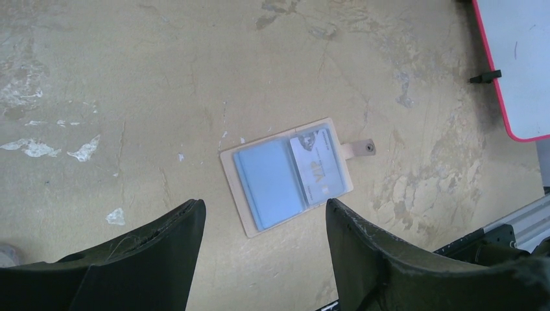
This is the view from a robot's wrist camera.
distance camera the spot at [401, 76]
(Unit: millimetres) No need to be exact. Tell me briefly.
I'd say 432 mm.
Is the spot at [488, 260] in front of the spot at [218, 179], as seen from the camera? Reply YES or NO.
NO
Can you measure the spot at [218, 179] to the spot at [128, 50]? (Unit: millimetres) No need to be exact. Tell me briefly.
Roughly 162 mm in a straight line.
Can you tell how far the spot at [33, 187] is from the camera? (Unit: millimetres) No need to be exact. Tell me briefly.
246 mm, roughly.
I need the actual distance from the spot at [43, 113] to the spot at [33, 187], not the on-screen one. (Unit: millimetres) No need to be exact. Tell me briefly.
About 67 mm, straight-line.
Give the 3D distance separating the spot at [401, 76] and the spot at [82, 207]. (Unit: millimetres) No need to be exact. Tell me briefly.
Somewhere around 448 mm.
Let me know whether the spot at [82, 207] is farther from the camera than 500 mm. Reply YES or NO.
NO
